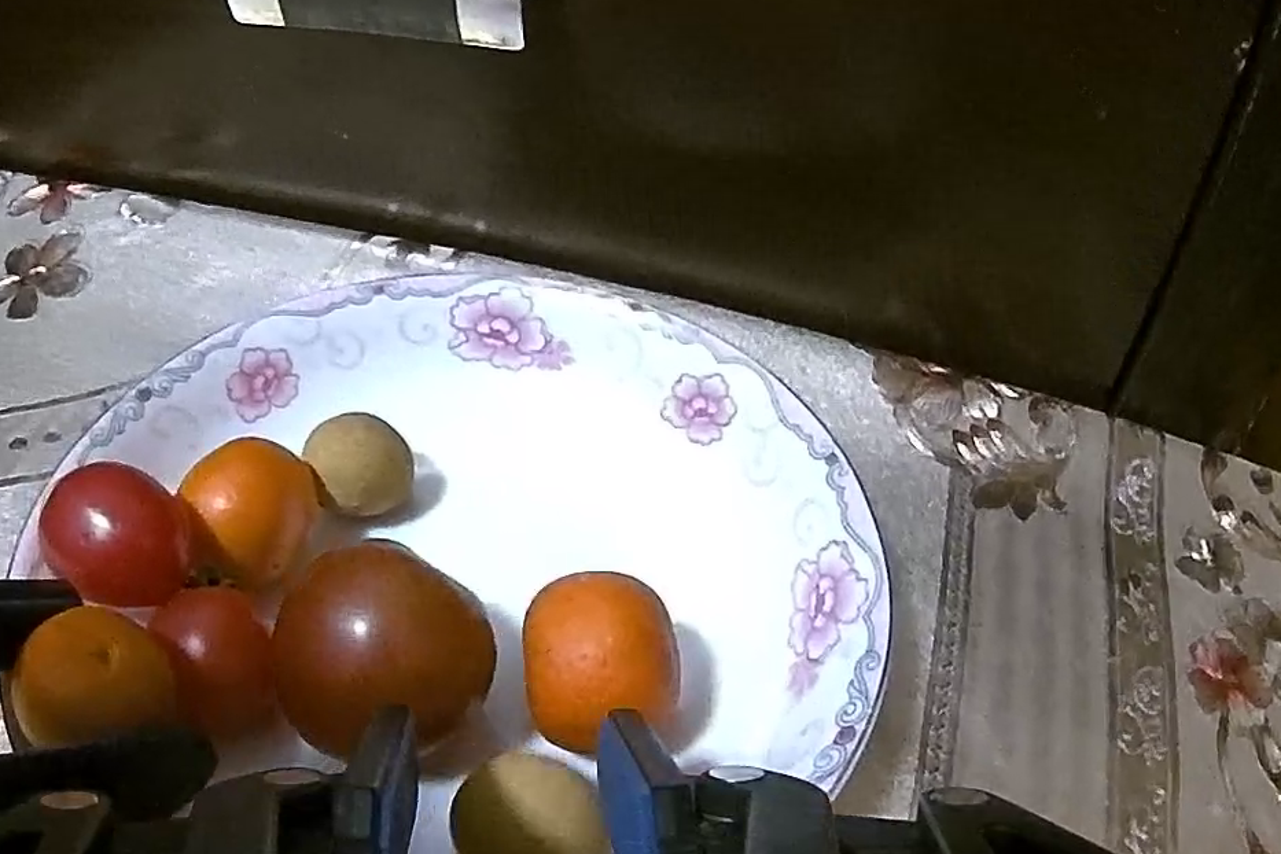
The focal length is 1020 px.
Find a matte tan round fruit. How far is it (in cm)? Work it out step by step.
Position in the image: (360, 456)
Edge pixels: (336, 414), (389, 514)
Size in pixels = √((389 - 336)² + (514 - 414)²) = 113 px
Actual size ≈ 2.5 cm
Depth = focal length × actual size / size in pixels = 1020 × 2.5 / 113 = 22.6 cm
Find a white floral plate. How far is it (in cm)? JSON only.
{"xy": [581, 431], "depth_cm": 24.7}
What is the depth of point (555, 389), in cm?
25.3
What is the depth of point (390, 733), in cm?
12.4
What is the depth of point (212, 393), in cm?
24.1
